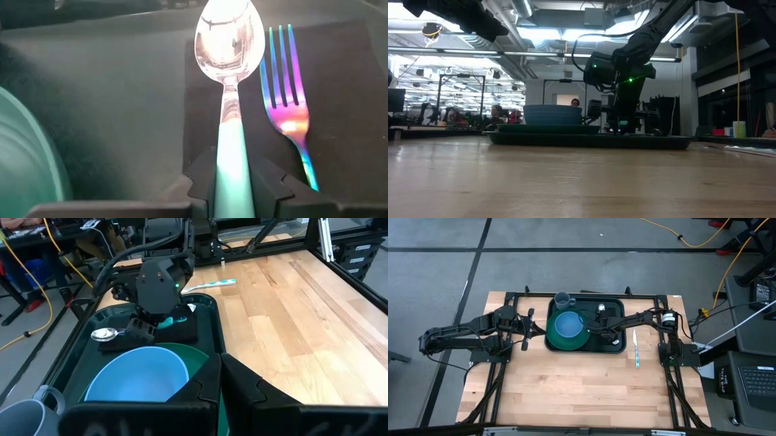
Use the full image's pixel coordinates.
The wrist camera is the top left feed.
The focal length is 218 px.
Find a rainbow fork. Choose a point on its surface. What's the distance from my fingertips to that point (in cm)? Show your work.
Where the fingertips would meet: at (231, 157), depth ~ 10.9 cm
Rainbow fork: at (290, 110), depth ~ 12.3 cm
Forward = object depth - fingertip depth = 12.3 - 10.9 = 1.4 cm
Right of the fingertips ~ 3.5 cm
Down from the fingertips ~ -2.4 cm
Total distance = sqrt(forward**2 + right**2 + down**2) = sqrt(1.4**2 + 3.5**2 + (-2.4)**2) = 4.5 cm
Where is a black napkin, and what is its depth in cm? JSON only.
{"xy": [345, 101], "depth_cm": 11.9}
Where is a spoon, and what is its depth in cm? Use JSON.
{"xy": [230, 40], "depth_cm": 13.1}
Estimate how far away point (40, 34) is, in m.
0.18
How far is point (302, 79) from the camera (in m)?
0.13
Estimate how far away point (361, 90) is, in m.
0.12
